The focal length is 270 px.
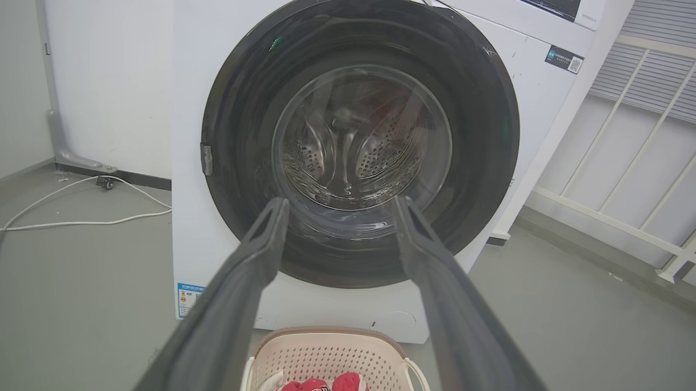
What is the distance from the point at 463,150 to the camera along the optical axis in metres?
0.444

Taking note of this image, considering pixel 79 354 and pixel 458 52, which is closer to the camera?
pixel 458 52

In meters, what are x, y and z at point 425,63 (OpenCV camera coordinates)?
(0.115, -0.178, 0.381)

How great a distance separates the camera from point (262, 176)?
1.479 ft

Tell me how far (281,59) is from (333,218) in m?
0.304

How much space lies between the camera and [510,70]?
0.407m

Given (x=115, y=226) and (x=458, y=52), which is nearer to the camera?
(x=458, y=52)

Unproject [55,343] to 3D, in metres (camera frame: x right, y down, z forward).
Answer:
(-0.592, 0.319, 0.504)

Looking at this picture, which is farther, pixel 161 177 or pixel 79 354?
pixel 161 177

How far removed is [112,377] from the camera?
482 mm

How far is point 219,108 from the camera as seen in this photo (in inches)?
14.85

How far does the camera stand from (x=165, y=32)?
815 millimetres

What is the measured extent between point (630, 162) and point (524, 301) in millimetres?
904

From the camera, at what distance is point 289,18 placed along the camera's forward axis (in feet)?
1.106

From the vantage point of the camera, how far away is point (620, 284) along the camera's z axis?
1245 millimetres

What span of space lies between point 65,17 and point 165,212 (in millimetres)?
691

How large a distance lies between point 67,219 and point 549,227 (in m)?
2.245
